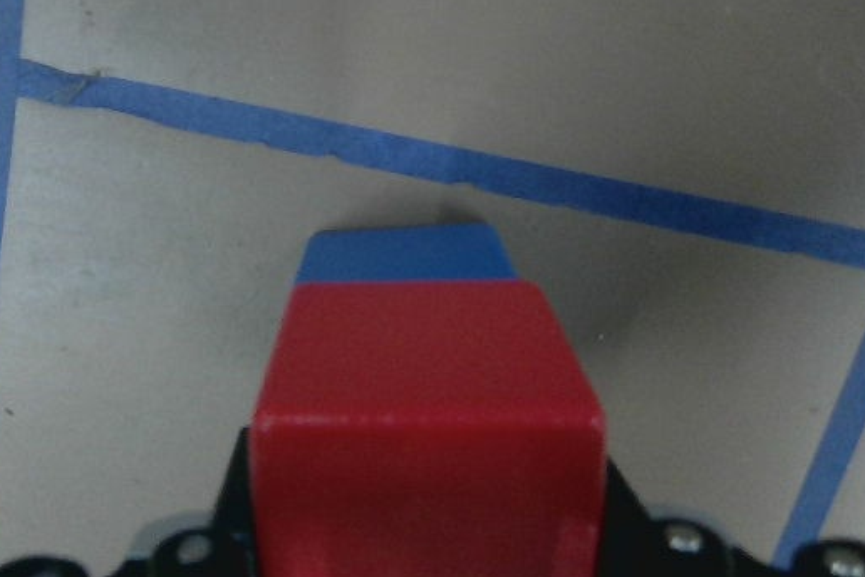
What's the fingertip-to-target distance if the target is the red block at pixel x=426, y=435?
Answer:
Approximately 49 millimeters.
